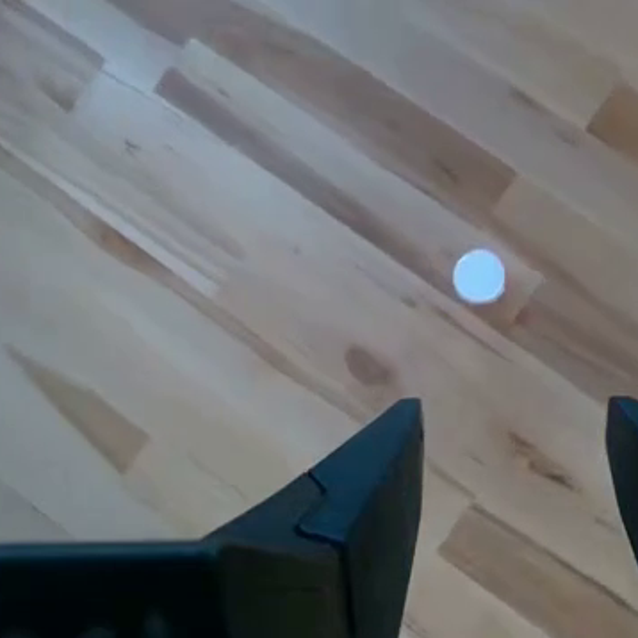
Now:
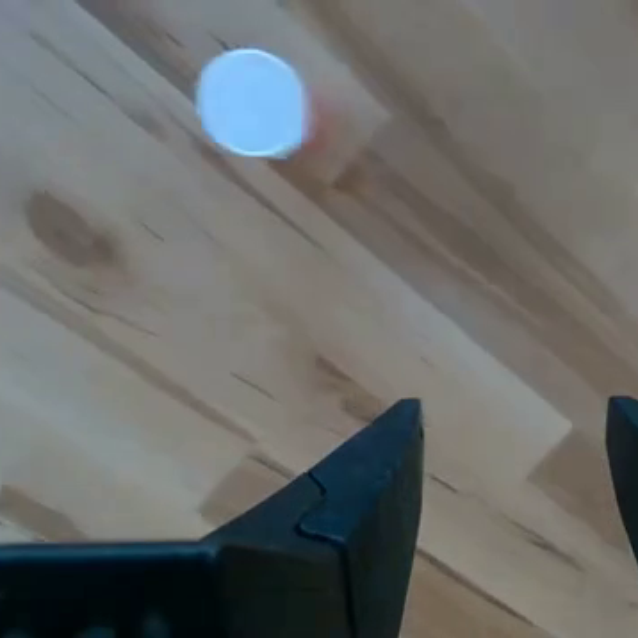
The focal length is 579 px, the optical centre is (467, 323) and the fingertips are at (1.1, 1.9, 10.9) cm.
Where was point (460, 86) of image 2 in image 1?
[583, 253]
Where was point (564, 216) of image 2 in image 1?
out of view
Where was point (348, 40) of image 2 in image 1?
[517, 239]
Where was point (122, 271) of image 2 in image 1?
[394, 387]
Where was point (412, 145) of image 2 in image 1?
[559, 291]
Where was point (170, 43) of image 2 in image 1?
[424, 260]
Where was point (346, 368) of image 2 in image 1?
[530, 439]
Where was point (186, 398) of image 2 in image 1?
[430, 467]
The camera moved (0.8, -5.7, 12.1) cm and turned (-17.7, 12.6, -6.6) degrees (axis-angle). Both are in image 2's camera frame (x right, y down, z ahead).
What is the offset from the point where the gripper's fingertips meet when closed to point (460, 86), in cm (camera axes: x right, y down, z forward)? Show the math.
In image 1: (583, 253)
Lens distortion: small, but the parallax is too slight for a reliable depth
Depth by eye ≈ 20.8 cm
Right of the camera = (x − centre x) × depth ÷ focal length = (460 − 467) × 20.8 ÷ 579 = -0.3 cm
Down from the camera = (y − centre y) × depth ÷ focal length = (86 − 323) × 20.8 ÷ 579 = -8.5 cm
Offset = (right, down, depth) − fingertips = (-0.3, -8.5, 20.8) − (1.1, 1.9, 10.9) = (-1.4, -10.4, 9.9) cm
Would the fingertips close on that exact spot? no
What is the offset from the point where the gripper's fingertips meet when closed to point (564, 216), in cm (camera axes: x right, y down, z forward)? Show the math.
In image 1: out of view, so can't triangulate
Depth by eye ≈ 22.8 cm
Right of the camera = (x − centre x) × depth ÷ focal length = (564 − 467) × 22.8 ÷ 579 = 3.8 cm
Down from the camera = (y − centre y) × depth ÷ focal length = (216 − 323) × 22.8 ÷ 579 = -4.2 cm
Offset = (right, down, depth) − fingertips = (3.8, -4.2, 22.8) − (1.1, 1.9, 10.9) = (2.7, -6.1, 11.9) cm
Would the fingertips close on that exact spot? no
